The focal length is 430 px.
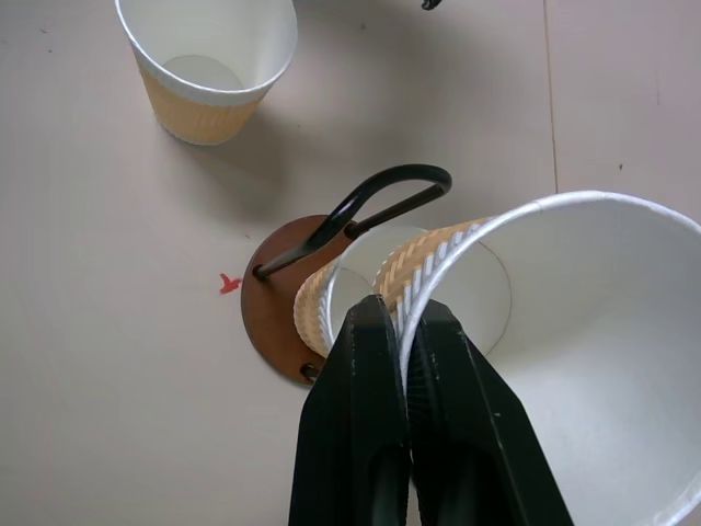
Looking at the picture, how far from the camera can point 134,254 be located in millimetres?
236

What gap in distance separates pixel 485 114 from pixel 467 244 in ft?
1.003

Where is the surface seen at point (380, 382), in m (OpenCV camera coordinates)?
(0.005, 0.018, 0.064)

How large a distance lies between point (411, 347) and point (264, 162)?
0.713 ft

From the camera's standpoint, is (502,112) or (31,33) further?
(502,112)

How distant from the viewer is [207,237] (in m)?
0.252

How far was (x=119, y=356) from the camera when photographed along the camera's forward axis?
22.9 cm

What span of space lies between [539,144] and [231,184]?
0.265 m

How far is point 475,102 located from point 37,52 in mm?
292

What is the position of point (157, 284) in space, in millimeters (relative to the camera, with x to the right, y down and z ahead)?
(-105, 12, 239)

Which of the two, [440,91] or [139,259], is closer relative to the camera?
[139,259]

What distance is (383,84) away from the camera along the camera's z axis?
1.009ft

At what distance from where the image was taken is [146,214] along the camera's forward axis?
9.46 inches

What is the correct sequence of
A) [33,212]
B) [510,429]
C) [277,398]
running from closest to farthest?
[510,429] < [33,212] < [277,398]

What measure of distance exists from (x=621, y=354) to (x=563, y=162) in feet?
1.029

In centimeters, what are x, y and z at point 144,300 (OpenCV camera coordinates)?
(-11.1, 2.1, 23.6)

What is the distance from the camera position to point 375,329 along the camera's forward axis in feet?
0.240

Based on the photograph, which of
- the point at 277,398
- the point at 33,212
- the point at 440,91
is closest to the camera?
the point at 33,212

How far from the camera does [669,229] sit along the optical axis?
77 millimetres

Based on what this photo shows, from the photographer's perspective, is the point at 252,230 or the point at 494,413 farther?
the point at 252,230

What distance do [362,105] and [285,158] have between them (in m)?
0.070

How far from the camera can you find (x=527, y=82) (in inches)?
14.54

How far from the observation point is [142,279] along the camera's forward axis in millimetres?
237
